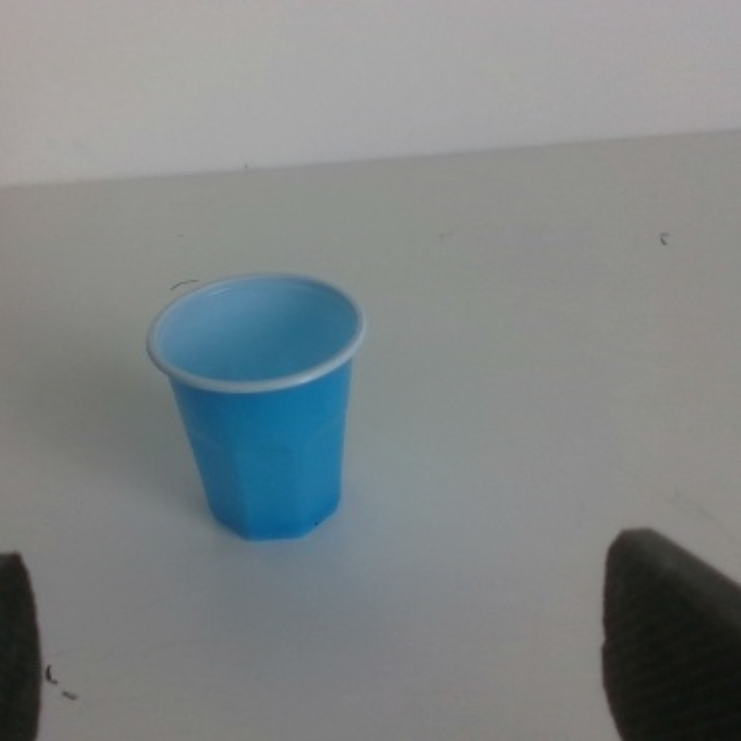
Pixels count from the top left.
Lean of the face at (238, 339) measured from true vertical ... 4°
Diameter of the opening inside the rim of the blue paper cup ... 7 centimeters
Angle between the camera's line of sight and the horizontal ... 34°
